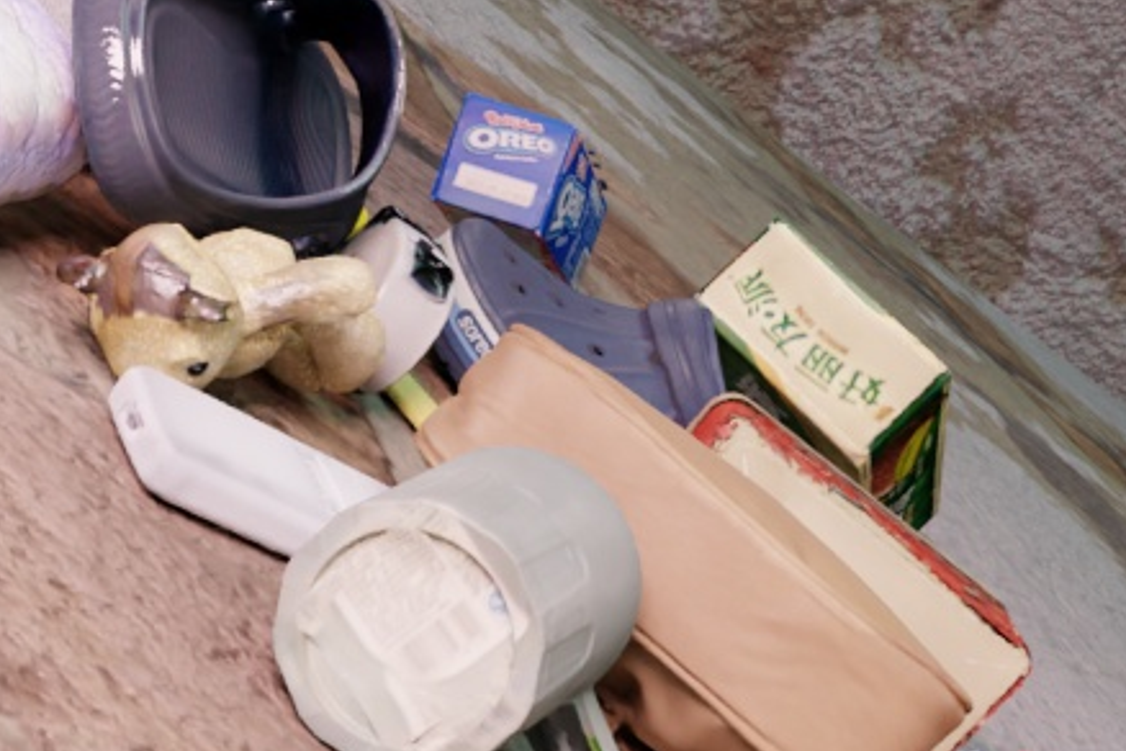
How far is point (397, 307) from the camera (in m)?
0.90
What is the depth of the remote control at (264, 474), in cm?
75.5
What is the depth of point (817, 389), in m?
1.15
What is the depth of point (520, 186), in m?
1.14
